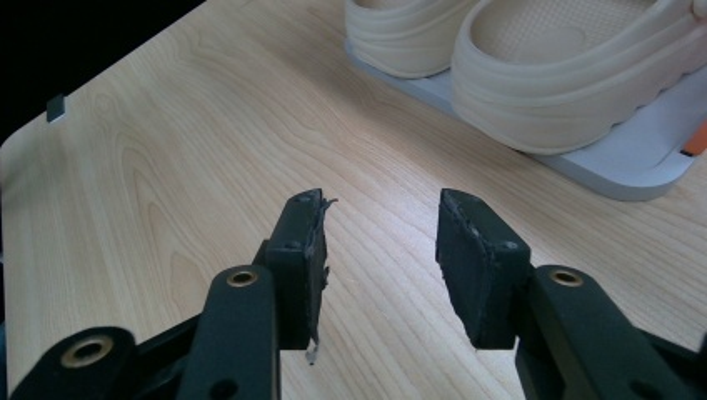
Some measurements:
Q: Report the depth value at the spot at <110, 174>. I need it in cm.
A: ~31.4 centimetres.
Q: Please report the distance between the lens and the spot at <92, 192>. I need it in cm.
A: ~30.8 centimetres.
Q: How far is the spot at <499, 84> from where the picture was taken, in cm?
A: ~16.3 centimetres.
Q: Which is farther from the spot the photo was taken from, the spot at <265, 297> or the spot at <82, 219>?
A: The spot at <82, 219>.
Q: What's the depth to the spot at <289, 97>, in cm?
A: ~29.8 centimetres.
Q: What's the depth of the spot at <154, 222> in this frame, in cm?
A: ~26.5 centimetres.
